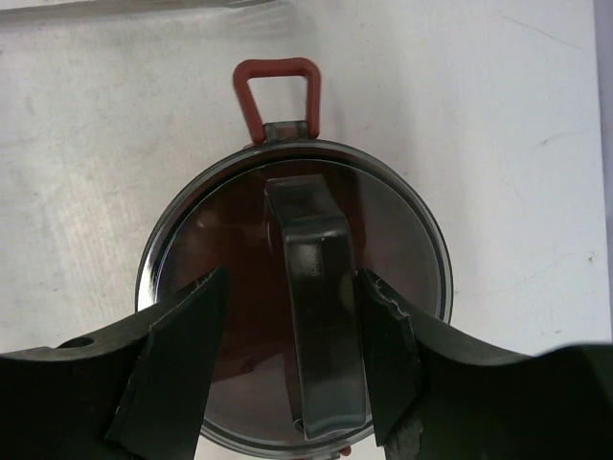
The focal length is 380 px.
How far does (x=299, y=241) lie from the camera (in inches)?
4.92

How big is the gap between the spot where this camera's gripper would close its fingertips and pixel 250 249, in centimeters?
2.1

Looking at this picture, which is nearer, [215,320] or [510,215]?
[215,320]

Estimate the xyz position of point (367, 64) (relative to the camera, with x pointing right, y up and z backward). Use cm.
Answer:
(5.0, 14.1, -30.9)

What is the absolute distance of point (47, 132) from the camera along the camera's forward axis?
0.265 meters

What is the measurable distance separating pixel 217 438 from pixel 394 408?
0.101 meters

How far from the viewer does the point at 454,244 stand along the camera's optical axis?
1.136 feet

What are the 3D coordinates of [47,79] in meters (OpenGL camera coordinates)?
(-0.183, 0.110, -0.261)

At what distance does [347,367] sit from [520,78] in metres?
0.336

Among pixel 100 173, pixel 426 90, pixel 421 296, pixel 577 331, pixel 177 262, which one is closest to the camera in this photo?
pixel 177 262

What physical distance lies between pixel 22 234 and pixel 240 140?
0.173 meters

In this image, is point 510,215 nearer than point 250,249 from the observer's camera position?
No

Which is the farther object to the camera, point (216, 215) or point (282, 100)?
point (282, 100)

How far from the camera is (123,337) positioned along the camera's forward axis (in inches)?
3.12

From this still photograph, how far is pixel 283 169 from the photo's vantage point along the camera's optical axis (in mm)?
153

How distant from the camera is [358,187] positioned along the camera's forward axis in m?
0.161

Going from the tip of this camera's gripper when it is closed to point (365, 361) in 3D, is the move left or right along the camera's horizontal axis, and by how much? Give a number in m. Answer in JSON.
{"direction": "right", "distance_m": 0.027}

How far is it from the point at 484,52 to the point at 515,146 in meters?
0.090

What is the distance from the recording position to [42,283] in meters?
0.275

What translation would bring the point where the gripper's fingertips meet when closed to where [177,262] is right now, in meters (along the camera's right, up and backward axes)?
(-0.045, 0.006, 0.000)

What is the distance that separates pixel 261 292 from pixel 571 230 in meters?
0.359

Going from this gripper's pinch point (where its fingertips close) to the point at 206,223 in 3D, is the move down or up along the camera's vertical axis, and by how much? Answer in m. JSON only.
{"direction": "up", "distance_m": 0.021}

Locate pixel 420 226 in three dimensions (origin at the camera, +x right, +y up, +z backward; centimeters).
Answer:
(5.0, 0.4, -16.7)

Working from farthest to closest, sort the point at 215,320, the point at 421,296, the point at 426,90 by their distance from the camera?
the point at 426,90
the point at 421,296
the point at 215,320

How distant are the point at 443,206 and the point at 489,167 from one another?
0.192ft

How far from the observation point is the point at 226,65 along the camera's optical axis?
28.6cm

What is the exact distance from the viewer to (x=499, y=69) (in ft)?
1.099
